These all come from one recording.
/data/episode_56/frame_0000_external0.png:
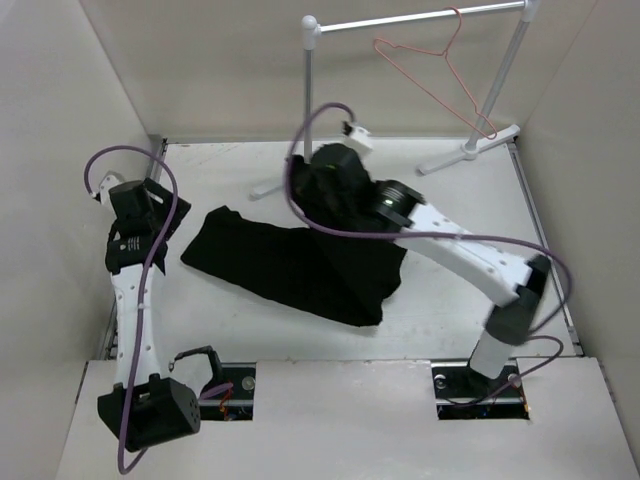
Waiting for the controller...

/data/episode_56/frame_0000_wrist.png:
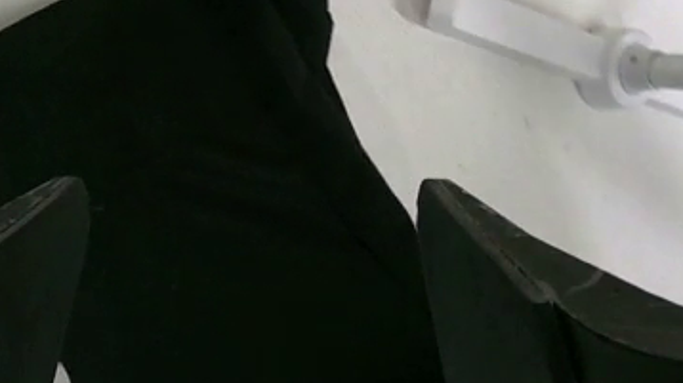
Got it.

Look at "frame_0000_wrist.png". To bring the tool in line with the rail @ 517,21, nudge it right.
